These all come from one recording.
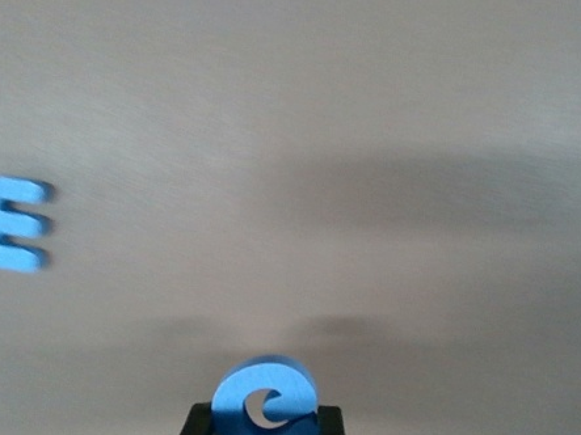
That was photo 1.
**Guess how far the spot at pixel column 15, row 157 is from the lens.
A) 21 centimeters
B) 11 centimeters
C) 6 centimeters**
A) 21 centimeters

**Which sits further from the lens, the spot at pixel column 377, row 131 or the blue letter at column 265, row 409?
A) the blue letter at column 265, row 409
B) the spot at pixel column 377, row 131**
B) the spot at pixel column 377, row 131

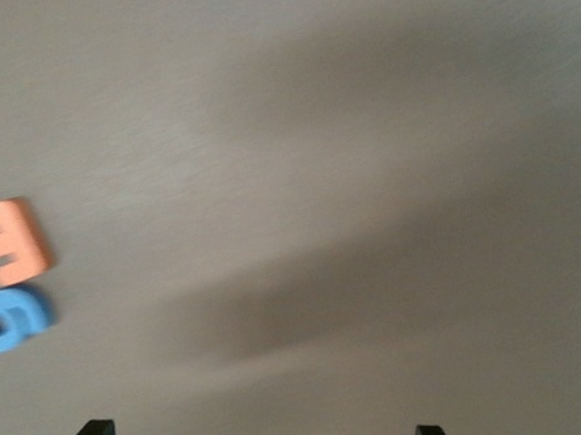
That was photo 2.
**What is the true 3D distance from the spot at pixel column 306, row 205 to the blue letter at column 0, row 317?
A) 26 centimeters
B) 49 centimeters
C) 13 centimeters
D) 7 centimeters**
C) 13 centimeters

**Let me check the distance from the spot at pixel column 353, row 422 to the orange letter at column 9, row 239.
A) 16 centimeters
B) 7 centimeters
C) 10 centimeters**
A) 16 centimeters

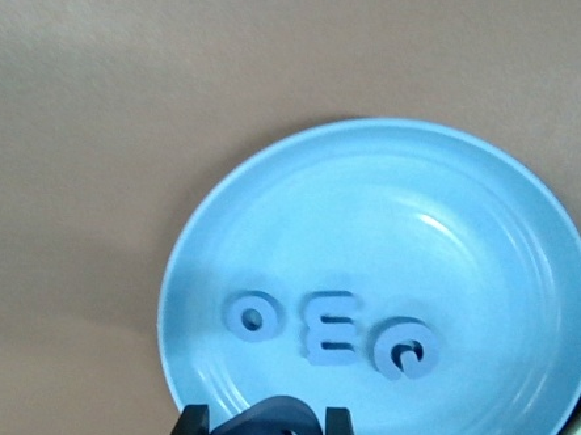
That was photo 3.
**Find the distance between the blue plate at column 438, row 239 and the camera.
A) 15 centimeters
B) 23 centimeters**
B) 23 centimeters

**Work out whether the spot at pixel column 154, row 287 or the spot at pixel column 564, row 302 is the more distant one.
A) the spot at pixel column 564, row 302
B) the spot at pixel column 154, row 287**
B) the spot at pixel column 154, row 287

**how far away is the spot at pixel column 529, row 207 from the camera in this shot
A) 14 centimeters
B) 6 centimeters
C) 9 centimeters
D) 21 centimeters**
D) 21 centimeters

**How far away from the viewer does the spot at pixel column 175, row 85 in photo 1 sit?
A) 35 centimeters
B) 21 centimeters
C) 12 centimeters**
B) 21 centimeters

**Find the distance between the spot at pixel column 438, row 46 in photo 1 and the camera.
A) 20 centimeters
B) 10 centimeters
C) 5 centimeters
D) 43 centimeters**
A) 20 centimeters

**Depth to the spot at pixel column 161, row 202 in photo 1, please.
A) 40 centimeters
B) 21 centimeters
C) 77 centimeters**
B) 21 centimeters

